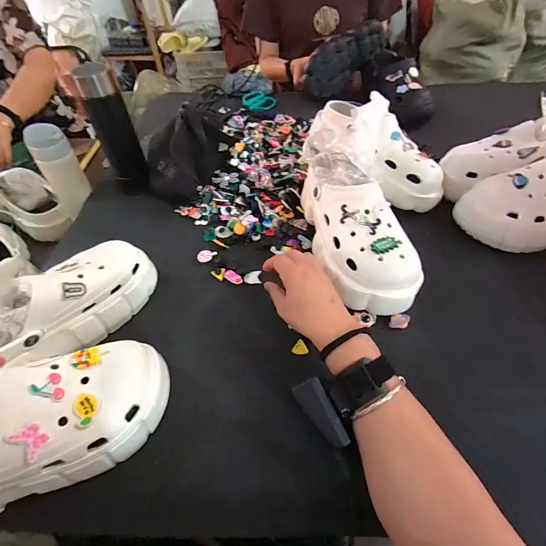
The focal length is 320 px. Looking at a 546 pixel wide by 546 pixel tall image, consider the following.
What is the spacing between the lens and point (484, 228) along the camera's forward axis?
474mm

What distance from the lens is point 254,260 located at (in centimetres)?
49.1

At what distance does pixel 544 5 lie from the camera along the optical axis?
5.153ft

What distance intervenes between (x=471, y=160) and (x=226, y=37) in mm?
2184

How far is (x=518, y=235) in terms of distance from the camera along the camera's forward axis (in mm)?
454

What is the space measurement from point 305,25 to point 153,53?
1805 millimetres

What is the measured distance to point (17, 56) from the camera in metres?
0.929

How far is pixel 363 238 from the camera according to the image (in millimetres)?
411

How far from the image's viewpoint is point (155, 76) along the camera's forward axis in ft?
3.874

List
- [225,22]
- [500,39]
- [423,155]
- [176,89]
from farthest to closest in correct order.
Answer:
[225,22] → [500,39] → [176,89] → [423,155]

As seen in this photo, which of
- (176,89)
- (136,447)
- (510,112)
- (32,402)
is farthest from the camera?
(176,89)

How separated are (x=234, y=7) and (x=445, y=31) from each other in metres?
1.248

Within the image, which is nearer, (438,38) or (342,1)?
(342,1)

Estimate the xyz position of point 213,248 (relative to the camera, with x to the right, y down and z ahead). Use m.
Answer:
(-0.096, -0.040, 0.513)

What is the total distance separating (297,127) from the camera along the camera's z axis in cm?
73.7

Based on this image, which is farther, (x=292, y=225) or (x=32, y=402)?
(x=292, y=225)

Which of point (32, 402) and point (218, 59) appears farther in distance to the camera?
point (218, 59)

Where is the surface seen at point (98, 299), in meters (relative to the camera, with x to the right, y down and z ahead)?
(-0.213, 0.033, 0.386)

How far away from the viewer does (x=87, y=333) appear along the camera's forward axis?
15.34 inches

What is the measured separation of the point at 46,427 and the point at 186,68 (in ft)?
8.681

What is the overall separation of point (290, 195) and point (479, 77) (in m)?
1.571

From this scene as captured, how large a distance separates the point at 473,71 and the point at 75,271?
1916 millimetres

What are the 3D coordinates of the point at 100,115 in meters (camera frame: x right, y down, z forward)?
(-0.286, -0.261, 0.523)
